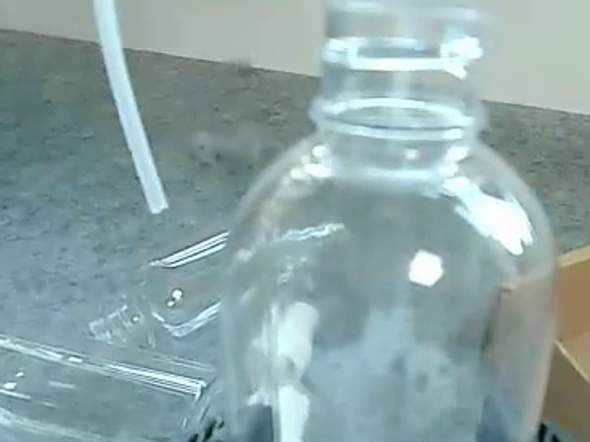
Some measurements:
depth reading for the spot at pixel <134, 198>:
38.6 cm
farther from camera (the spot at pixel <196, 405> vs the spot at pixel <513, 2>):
the spot at pixel <513, 2>
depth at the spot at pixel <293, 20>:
48.5 cm
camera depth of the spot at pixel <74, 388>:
27.9 cm
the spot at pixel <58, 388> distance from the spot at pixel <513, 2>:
31.8 cm
